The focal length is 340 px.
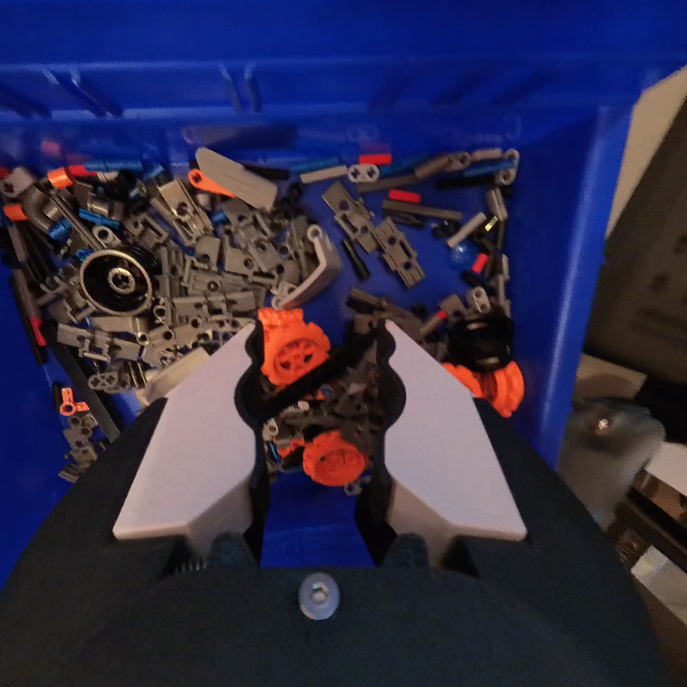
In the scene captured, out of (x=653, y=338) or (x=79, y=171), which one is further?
(x=653, y=338)

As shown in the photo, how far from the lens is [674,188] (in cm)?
19.6

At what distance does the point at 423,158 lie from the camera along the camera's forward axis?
7.01 inches

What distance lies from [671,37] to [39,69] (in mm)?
173

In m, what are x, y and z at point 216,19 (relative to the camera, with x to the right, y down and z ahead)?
(-0.030, -0.074, 0.081)

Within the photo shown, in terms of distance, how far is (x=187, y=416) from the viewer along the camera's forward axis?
3.26 inches

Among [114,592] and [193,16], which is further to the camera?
[193,16]

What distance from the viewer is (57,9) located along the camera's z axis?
73 mm

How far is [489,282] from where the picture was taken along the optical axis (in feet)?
0.656

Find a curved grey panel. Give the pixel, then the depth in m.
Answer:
[318,270], 0.166 m

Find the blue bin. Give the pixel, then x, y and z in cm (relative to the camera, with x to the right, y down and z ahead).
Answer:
(311, 42), at (-0.9, -7.7, 9.2)

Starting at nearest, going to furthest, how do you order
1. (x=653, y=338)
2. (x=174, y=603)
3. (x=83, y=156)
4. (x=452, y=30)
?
(x=174, y=603)
(x=452, y=30)
(x=83, y=156)
(x=653, y=338)

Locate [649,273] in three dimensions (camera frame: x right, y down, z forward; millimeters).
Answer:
(169, -38, 203)

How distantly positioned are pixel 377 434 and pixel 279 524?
0.074 m

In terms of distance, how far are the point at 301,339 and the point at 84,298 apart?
10.9 centimetres

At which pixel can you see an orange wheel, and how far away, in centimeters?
[294, 347], 18.2 centimeters

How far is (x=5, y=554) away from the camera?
0.479 feet

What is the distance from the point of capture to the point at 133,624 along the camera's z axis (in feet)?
0.139

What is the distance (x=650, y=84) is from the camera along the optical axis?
0.428ft

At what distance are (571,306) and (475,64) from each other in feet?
0.360
